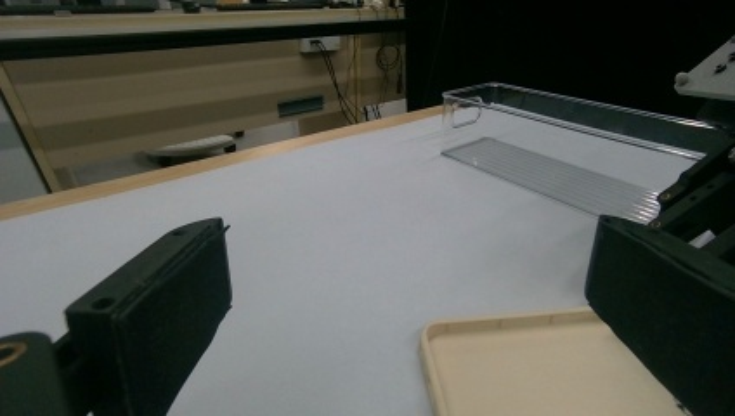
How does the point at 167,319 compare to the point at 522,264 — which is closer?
the point at 167,319

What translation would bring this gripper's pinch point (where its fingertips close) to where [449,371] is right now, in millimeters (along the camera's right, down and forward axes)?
(33, 78, 82)

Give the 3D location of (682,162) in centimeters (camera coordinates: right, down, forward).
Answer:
(24.6, -3.6, 29.2)

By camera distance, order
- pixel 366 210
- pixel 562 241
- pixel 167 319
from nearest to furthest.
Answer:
pixel 167 319 < pixel 562 241 < pixel 366 210

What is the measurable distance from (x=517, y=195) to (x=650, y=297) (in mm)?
311

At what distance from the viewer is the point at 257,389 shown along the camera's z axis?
0.188 m

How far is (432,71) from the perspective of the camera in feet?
4.800

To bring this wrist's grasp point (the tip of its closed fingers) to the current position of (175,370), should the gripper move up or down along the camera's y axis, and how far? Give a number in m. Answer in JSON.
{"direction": "down", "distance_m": 0.022}

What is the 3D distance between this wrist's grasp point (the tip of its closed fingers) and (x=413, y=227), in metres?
0.207

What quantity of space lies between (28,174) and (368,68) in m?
1.300

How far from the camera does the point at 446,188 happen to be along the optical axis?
1.262ft

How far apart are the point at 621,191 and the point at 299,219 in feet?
1.014

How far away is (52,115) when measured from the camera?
3.745ft

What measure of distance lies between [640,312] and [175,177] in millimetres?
492

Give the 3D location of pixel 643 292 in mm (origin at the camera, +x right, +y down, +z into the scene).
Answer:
(54, 17, 74)

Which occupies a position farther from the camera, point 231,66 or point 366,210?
point 231,66

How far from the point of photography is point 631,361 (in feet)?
0.656

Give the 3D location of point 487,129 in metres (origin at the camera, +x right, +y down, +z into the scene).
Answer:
(0.131, -0.087, 0.413)

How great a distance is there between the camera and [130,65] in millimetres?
1196

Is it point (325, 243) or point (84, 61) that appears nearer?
point (325, 243)

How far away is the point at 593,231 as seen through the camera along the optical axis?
311 mm

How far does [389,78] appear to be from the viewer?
180.3 centimetres

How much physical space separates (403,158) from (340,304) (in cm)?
25.3

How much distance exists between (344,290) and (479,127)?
261 mm

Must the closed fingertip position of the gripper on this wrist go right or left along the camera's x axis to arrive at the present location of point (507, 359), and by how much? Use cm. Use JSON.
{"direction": "right", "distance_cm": 6.5}

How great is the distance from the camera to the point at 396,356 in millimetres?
205

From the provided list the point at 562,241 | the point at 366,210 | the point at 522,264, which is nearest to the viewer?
the point at 522,264
